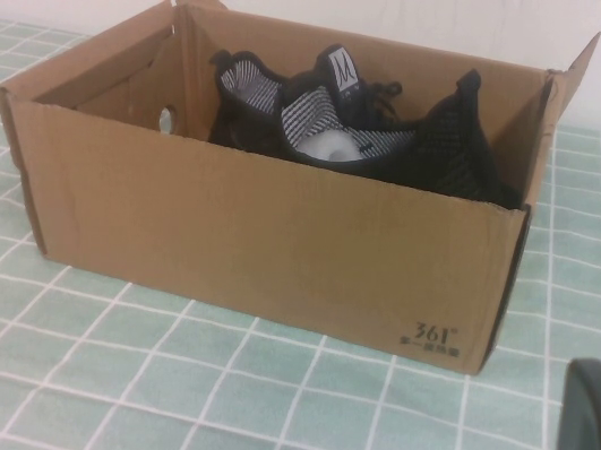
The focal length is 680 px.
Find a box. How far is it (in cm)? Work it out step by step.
Position in the image: (262, 242)
Edge pixels: (31, 67), (533, 205)
Size in pixels = √((533 - 31)² + (205 - 67)²) = 521 px
Real size ≈ 30.2 cm
Distance = focal length × real size / size in pixels = 680 × 30.2 / 521 = 39.4 cm
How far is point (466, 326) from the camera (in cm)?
38.8
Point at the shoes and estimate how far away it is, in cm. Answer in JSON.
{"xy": [374, 141], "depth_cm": 48.5}
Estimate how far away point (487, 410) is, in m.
0.388
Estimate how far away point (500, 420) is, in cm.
38.3
